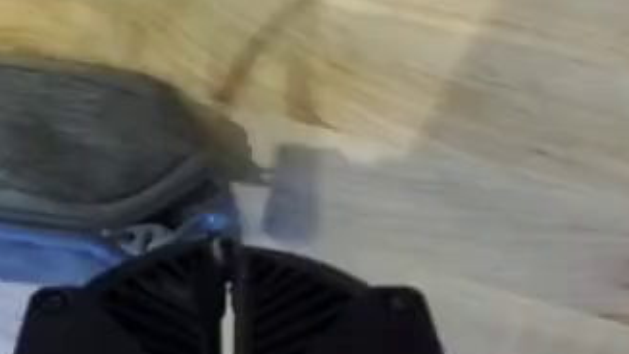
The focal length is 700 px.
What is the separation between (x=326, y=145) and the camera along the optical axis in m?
0.290

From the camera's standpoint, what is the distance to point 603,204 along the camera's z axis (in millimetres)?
285

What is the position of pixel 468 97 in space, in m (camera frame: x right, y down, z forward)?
(0.058, -0.031, 0.281)

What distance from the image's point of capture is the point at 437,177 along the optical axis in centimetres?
28.8

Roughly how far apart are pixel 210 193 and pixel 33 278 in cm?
8.0

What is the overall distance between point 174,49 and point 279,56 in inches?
1.73

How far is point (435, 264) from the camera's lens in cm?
29.5

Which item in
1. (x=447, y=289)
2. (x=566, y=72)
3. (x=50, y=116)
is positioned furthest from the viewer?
(x=447, y=289)

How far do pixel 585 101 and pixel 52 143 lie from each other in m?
0.197

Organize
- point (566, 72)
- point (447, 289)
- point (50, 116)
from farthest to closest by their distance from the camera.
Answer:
1. point (447, 289)
2. point (566, 72)
3. point (50, 116)

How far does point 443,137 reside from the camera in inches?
11.22

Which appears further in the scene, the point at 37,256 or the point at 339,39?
the point at 339,39

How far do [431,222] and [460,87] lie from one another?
0.055 m

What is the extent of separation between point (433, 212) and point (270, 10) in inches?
4.09

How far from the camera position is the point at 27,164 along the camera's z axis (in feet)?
0.773

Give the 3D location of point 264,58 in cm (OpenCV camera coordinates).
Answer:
(-2.1, -4.8, 28.5)

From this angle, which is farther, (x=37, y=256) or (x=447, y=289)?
(x=447, y=289)

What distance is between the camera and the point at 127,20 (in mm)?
286

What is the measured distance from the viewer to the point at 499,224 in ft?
0.951

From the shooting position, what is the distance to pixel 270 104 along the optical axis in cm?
28.8

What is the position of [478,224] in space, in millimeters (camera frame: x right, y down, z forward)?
(64, 19, 291)

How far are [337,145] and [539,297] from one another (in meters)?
0.101

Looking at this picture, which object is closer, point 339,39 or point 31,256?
point 31,256
